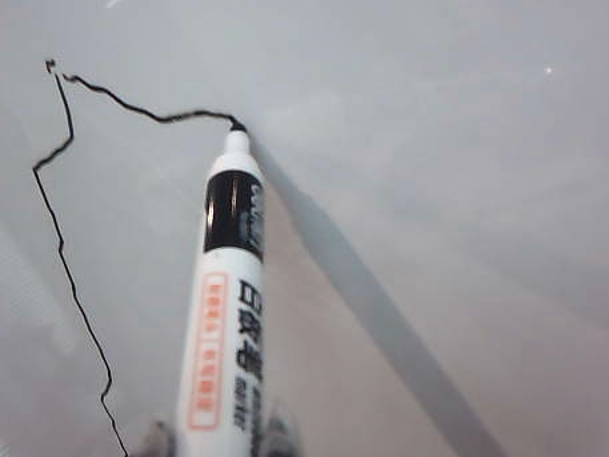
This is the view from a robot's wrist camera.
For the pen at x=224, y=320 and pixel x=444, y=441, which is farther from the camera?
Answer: pixel x=444, y=441
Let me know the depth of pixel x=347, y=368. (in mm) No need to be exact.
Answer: 214
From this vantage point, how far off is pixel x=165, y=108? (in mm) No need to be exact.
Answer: 194
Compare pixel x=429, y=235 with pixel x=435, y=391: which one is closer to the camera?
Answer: pixel x=429, y=235
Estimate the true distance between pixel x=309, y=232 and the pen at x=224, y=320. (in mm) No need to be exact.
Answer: 83
